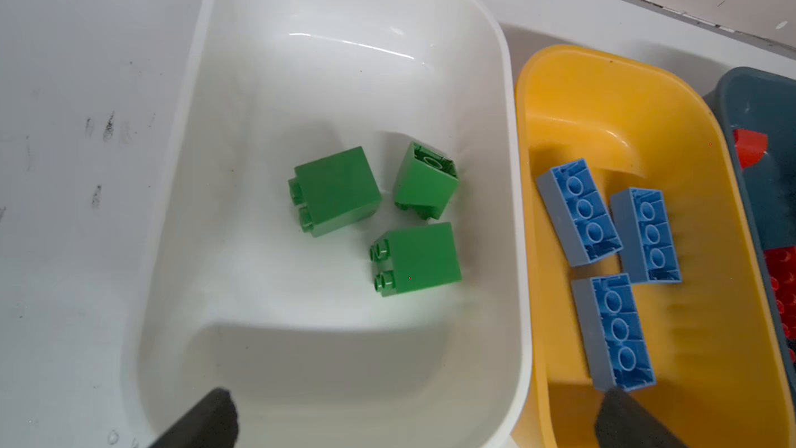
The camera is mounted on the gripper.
**Question:** Would pushing the green brick seen at [335, 193] to the left, as seen from the camera, move it toward the blue brick seen at [574, 205]? Format: JSON
**Answer:** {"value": "no"}

**Question:** To push the blue brick seen at [574, 205] away from the green brick seen at [335, 193], should I put my hand on the right or left side of the blue brick seen at [574, 205], as seen from the camera? Format: JSON
**Answer:** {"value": "left"}

